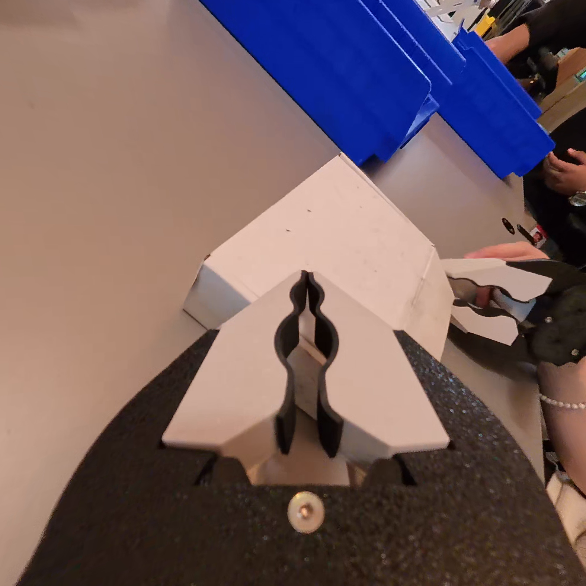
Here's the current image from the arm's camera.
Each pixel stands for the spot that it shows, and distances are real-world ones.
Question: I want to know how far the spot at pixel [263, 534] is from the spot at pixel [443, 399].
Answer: About 50 millimeters.

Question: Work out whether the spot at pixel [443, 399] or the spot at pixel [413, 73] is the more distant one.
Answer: The spot at pixel [413, 73].

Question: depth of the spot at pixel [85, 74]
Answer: About 217 millimeters.

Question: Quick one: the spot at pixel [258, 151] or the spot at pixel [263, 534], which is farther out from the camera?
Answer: The spot at pixel [258, 151].

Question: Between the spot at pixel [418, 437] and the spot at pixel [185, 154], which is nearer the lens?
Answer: The spot at pixel [418, 437].

